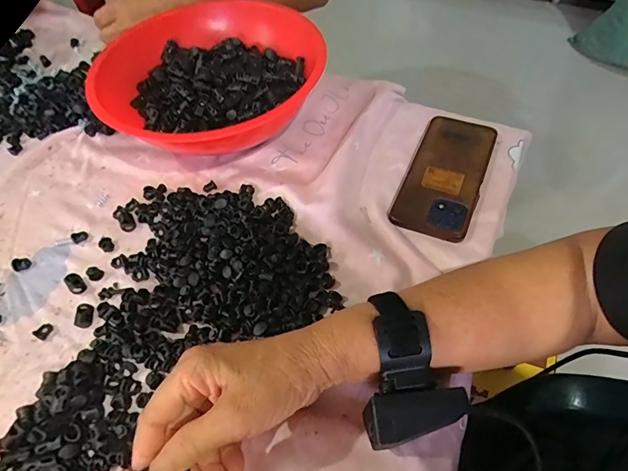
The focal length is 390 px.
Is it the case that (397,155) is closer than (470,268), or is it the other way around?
(470,268)

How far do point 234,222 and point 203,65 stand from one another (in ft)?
0.680

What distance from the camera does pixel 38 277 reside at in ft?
1.298

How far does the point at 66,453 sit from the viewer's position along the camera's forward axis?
28.6 centimetres

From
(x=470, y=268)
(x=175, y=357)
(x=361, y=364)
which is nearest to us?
(x=361, y=364)

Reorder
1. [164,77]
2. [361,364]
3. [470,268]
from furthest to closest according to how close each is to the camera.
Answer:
[164,77], [470,268], [361,364]

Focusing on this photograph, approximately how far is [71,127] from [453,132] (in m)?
0.462

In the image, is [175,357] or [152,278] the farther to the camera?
[152,278]

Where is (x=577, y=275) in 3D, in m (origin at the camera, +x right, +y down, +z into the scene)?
(0.190, 0.029, 0.270)

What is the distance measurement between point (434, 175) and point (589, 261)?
6.79 inches

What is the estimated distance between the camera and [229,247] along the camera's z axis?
1.221 ft

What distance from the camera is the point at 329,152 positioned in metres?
0.450

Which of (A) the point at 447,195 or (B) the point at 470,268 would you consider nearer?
(B) the point at 470,268

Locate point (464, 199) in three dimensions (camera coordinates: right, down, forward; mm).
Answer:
(152, -37, 389)

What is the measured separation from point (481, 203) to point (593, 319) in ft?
0.497

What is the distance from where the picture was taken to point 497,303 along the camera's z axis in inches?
10.59

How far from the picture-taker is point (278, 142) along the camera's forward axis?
0.464m

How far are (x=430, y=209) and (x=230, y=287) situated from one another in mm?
204

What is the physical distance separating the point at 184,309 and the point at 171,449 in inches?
5.47

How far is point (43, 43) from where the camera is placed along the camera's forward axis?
25.37 inches

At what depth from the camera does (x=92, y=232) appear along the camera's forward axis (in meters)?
0.422

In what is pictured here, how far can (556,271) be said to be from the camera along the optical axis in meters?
0.274

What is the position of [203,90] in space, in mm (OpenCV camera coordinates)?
(-122, -161, 458)
